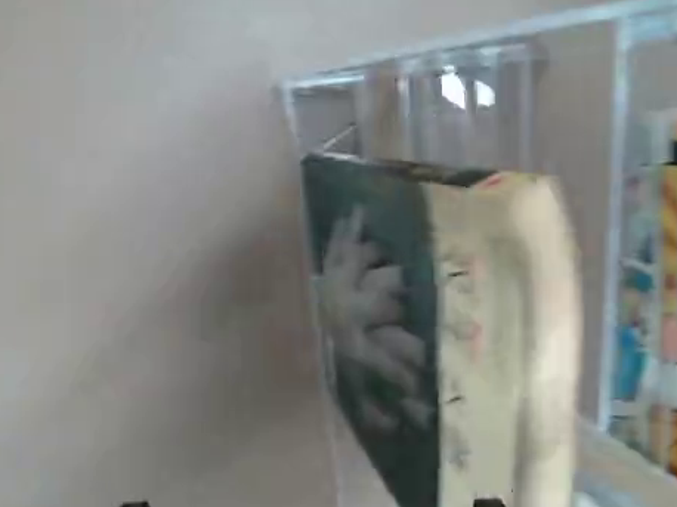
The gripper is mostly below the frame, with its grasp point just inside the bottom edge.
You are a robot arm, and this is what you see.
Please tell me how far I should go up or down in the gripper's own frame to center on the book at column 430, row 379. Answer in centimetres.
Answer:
The up/down move of the end effector in its own frame that lines it up with the book at column 430, row 379 is 2.0 cm up.
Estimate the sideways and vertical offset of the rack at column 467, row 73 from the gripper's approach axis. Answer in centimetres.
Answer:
The sideways and vertical offset from the gripper's axis to the rack at column 467, row 73 is 7.6 cm right and 16.7 cm up.
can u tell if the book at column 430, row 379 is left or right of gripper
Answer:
To bring the tool in line with the book at column 430, row 379, nudge it right.
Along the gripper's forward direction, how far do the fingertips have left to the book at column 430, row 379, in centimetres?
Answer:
The gripper's remaining advance to be level with the book at column 430, row 379 is 6.1 cm.
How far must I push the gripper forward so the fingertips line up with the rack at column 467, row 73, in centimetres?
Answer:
Along where the gripper points, the separation between its tips and the rack at column 467, row 73 is 19.3 cm.
